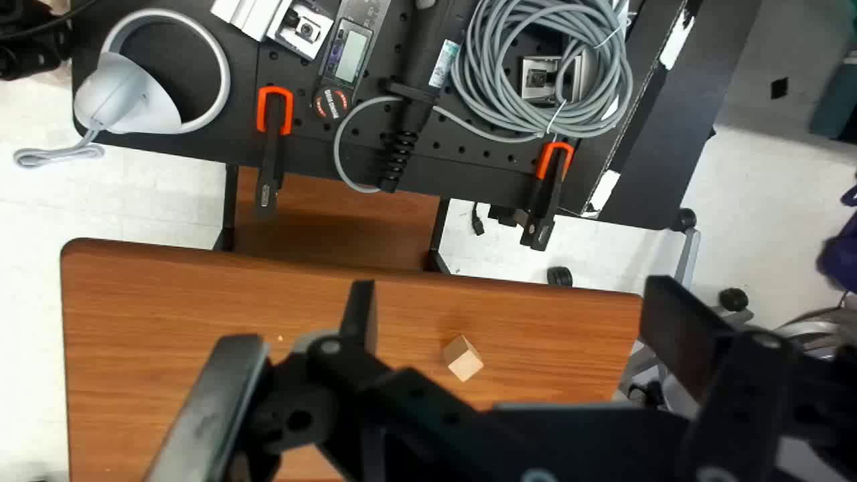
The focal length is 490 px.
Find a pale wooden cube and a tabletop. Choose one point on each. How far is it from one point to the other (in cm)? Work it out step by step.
Pale wooden cube: at (464, 359), depth ≈ 51.2 cm
Tabletop: at (134, 335), depth ≈ 46.5 cm
Offset in the image plane ≈ 31.6 cm
Depth offset = 51.2 − 46.5 = 4.7 cm
Total distance = √(offset in the image plane² + depth offset²) = √(31.6² + 4.7²) = 31.9 cm
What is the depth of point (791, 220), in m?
1.461
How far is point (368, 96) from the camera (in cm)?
43.5
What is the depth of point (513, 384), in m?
0.572
